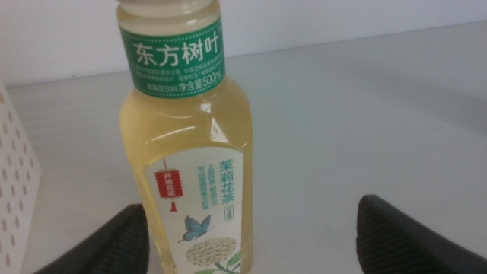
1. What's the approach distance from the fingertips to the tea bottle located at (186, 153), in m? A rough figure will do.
0.03 m
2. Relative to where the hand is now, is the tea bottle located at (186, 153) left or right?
left
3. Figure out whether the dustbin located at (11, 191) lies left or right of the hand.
left
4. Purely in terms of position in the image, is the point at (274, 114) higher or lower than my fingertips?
higher
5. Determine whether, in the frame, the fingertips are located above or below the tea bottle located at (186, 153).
below
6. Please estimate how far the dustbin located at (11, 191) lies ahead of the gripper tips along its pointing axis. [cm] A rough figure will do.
11 cm
